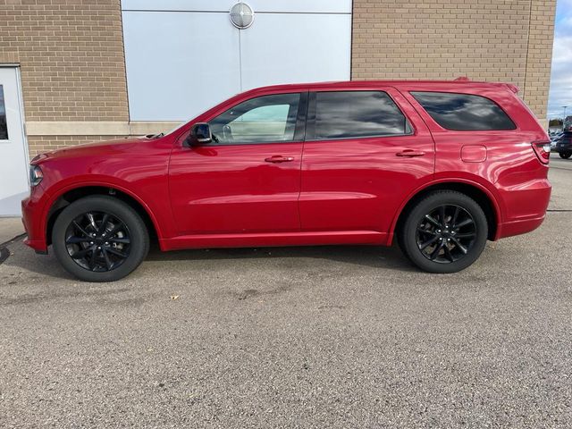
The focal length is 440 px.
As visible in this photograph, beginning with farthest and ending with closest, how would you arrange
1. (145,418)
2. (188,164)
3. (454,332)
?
(188,164)
(454,332)
(145,418)

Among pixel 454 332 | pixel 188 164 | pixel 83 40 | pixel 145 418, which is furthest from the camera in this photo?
pixel 83 40

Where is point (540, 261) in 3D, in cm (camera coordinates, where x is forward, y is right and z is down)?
(471, 274, 51)

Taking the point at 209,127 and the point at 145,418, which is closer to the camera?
the point at 145,418

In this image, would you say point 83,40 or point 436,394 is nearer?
point 436,394

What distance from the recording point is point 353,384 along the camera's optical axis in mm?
2512

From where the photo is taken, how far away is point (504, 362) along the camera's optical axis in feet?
8.93

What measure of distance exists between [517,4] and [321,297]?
6871mm

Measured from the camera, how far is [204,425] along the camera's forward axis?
218 centimetres

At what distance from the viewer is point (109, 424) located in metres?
2.20

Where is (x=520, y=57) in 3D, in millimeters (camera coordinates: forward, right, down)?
(7750, 4167, -2786)

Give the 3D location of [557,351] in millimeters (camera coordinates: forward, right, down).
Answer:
(2836, 1763, 892)

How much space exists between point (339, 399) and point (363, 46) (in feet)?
21.7

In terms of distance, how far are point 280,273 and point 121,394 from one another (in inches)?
84.6

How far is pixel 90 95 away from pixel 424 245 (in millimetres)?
6090

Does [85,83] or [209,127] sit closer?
[209,127]

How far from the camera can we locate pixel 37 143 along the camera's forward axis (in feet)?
24.5

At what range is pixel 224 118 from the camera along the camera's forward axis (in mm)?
4062

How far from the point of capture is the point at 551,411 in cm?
224

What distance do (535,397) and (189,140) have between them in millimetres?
3170

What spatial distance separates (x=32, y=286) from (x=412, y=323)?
3441mm

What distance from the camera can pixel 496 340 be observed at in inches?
118

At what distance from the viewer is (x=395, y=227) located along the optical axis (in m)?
4.29
